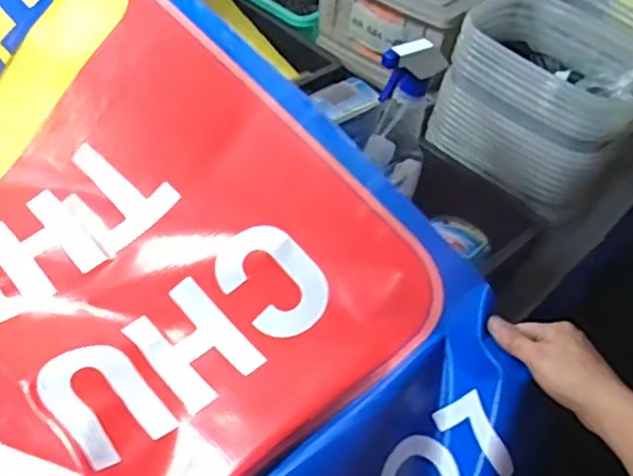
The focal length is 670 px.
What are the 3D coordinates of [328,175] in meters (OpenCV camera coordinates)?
(0.010, -0.060, 0.639)

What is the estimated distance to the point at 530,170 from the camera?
79.6 centimetres

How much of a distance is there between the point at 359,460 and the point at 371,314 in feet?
0.426

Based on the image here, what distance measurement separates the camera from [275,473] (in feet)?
1.790

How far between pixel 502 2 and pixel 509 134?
0.586 feet

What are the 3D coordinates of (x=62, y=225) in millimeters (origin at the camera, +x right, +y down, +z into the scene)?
(-260, -13, 671)

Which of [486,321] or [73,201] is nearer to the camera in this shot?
[486,321]

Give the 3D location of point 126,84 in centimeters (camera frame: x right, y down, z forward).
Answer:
(-19.4, -15.6, 66.9)

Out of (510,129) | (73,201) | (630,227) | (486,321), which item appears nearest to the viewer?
(486,321)

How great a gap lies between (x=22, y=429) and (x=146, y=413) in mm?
96

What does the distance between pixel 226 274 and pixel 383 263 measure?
15.1 cm

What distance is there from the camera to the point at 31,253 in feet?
2.135

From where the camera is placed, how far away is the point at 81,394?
21.65 inches

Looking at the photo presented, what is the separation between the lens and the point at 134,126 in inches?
26.61

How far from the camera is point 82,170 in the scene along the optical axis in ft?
2.280

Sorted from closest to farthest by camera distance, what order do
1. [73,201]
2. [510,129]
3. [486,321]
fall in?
1. [486,321]
2. [73,201]
3. [510,129]

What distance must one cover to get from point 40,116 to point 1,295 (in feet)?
0.633

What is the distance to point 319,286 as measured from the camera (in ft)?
2.124

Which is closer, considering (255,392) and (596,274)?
(255,392)

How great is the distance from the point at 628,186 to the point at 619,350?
3.400ft

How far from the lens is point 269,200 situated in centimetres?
65.5

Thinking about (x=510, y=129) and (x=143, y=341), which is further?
(x=510, y=129)

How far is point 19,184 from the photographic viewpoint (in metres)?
0.693
